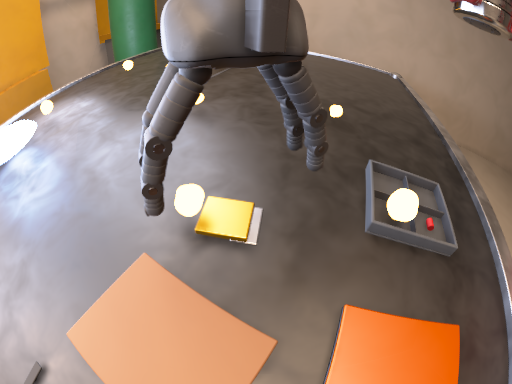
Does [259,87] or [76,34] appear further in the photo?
[76,34]

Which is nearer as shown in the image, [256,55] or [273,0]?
[273,0]

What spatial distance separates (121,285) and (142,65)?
99.3cm

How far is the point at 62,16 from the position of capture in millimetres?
1497

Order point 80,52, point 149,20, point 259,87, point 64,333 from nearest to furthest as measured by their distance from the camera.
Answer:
point 64,333 < point 259,87 < point 149,20 < point 80,52

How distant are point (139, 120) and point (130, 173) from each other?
0.181 metres

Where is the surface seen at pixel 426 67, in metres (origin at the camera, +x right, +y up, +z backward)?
(2.185, 1.595, -2.096)

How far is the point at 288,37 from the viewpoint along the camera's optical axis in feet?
0.358

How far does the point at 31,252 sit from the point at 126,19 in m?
1.856

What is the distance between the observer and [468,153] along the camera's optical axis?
234.9 centimetres

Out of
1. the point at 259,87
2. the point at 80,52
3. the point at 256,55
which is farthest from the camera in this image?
the point at 80,52

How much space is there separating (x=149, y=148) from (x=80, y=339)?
178 millimetres

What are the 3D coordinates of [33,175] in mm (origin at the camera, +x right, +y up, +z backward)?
(-407, 30, -284)

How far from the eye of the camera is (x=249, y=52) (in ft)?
0.348

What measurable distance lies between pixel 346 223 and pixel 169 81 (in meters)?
0.228

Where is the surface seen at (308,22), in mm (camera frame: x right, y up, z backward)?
(670, 2163, -2353)

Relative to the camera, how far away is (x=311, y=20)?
7.615ft

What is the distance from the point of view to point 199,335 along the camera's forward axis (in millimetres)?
154

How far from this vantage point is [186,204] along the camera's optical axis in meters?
0.210

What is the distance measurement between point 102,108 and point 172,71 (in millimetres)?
502

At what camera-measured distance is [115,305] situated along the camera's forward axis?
0.529ft

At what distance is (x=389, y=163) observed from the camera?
0.349 m

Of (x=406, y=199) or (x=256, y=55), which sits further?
(x=406, y=199)
